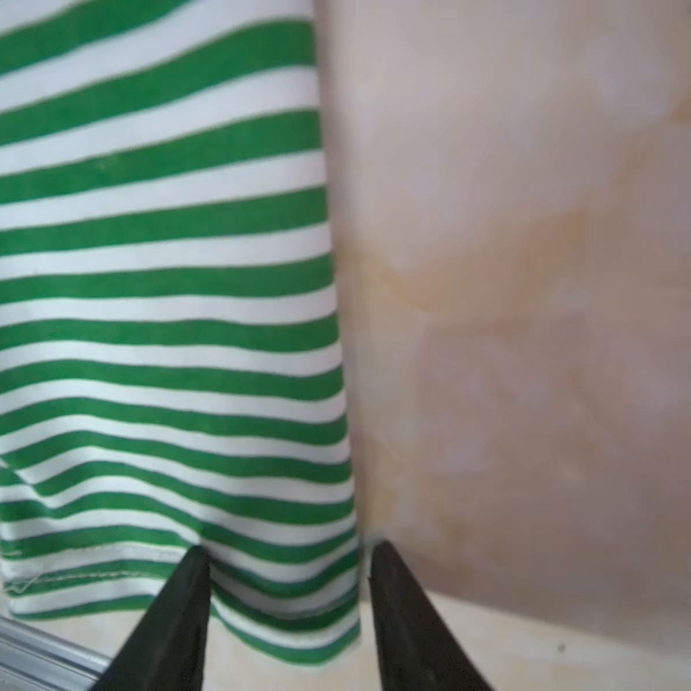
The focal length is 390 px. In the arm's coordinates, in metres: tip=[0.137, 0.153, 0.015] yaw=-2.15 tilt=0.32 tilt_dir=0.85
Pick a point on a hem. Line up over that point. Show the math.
Hem: pixel (276, 598)
Spot straight below the gripper: (283, 565)
Gap right in the picture ≈ 0.001 m
Gap up in the picture ≈ -0.004 m
Picture right, in the arm's axes = (cos(yaw), sin(yaw)) = (cos(-2.15), sin(-2.15)) = (-0.547, -0.837)
Picture up, in the arm's axes = (-sin(yaw), cos(yaw)) = (0.837, -0.547)
Move = gap right × picture right + gap up × picture up = 0.001 × (-0.547, -0.837) + (-0.004) × (0.837, -0.547) = (-0.004, 0.001) m
Goal = tip + move = (0.137, 0.153) + (-0.004, 0.001) = (0.133, 0.154) m
Length of the move = √((-0.004)² + 0.001²) = 0.004 m
Lined up to begin with (within 0.02 m)? 0.004 < 0.02, so yes
